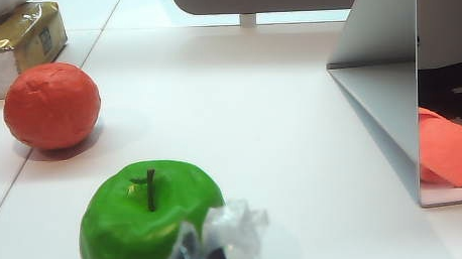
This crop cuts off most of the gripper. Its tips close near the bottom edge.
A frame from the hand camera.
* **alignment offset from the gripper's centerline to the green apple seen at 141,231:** Left: 1.6 inches, down: 3.8 inches.
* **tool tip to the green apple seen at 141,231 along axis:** 3.6 inches.
